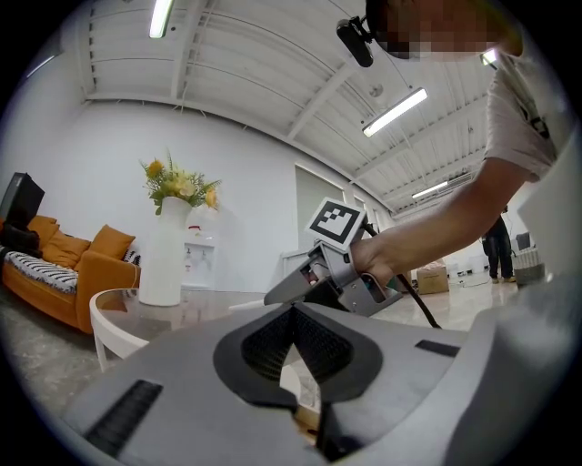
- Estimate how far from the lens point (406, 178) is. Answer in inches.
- 124.8 inches.
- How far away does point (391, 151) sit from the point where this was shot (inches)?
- 91.4 inches.
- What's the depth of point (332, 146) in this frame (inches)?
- 97.4 inches.
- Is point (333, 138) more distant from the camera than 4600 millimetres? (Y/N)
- N.
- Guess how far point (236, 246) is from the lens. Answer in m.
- 1.361 metres.
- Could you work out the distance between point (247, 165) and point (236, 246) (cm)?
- 113.7 centimetres.
